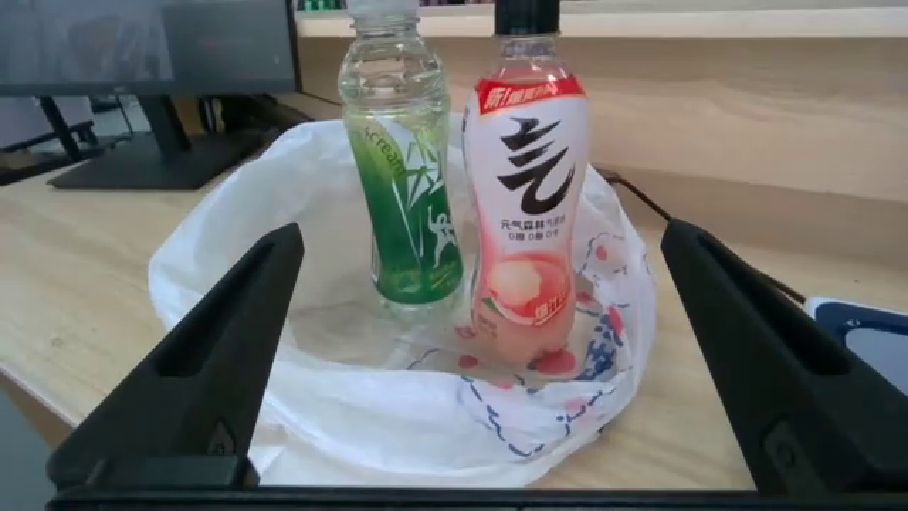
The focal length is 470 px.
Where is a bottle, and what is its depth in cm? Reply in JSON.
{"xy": [525, 118], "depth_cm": 21.4}
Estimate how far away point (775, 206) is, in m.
0.456
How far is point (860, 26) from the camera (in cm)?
31.9
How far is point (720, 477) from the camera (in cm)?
23.5
